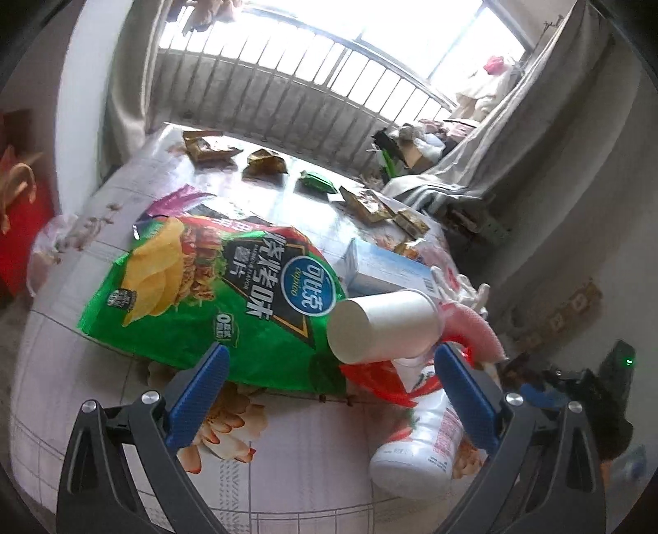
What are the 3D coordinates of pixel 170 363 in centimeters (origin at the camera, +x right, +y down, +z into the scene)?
(-11.2, 6.1, 14.7)

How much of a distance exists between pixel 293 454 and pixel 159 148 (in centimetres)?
49.2

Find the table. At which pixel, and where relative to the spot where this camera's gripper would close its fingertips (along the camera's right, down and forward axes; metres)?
(288, 473), offset (-0.030, 0.113, 0.017)

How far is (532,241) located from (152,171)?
158.0 centimetres

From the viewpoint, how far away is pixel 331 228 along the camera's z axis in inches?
15.60

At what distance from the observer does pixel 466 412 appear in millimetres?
73

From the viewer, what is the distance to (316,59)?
55.54 inches

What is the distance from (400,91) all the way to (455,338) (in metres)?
2.196

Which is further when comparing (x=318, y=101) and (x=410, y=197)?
(x=318, y=101)

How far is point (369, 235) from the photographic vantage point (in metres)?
0.439

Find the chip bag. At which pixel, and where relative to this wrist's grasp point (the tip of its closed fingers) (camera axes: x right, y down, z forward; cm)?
(214, 300), offset (-8.6, -1.7, 4.6)

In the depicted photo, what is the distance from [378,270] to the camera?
0.315 meters

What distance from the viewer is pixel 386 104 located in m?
1.755

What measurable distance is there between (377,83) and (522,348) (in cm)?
227.7

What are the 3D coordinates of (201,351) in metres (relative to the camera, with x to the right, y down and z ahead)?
(-0.091, 0.053, 0.160)

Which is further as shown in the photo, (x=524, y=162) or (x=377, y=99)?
(x=377, y=99)

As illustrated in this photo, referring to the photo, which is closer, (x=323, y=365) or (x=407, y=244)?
(x=323, y=365)

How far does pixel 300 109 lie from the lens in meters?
1.735

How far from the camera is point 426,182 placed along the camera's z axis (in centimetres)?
107.0
